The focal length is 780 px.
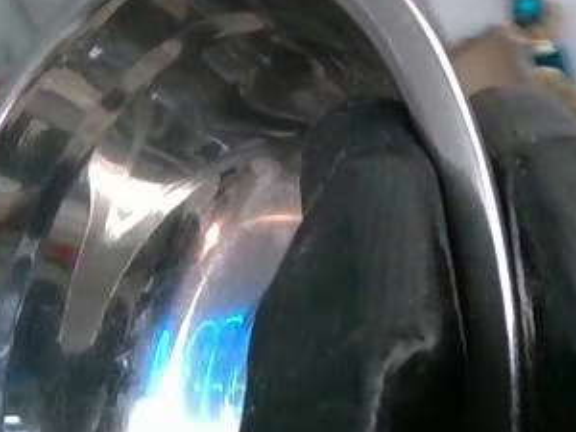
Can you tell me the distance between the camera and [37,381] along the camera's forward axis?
0.174 meters

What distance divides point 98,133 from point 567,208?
4.72 inches

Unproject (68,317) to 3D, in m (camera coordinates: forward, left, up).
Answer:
(0.174, 0.047, -0.022)

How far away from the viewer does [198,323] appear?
0.167 meters

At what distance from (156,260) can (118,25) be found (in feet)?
0.169

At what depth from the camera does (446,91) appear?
0.247ft

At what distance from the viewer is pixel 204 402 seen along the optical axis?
164mm

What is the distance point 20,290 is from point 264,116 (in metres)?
0.067

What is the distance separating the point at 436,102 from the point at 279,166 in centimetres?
7.9

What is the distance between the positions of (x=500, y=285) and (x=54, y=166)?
0.406 feet

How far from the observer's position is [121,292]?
0.567 feet

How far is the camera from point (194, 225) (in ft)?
0.548

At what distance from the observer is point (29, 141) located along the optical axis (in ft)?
0.540

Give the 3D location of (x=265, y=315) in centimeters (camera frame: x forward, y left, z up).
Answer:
(6.7, 0.2, -0.8)

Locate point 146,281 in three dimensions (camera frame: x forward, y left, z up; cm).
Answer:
(17.2, 3.0, -1.4)

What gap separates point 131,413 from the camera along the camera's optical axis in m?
0.171

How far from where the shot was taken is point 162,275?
17.1 centimetres
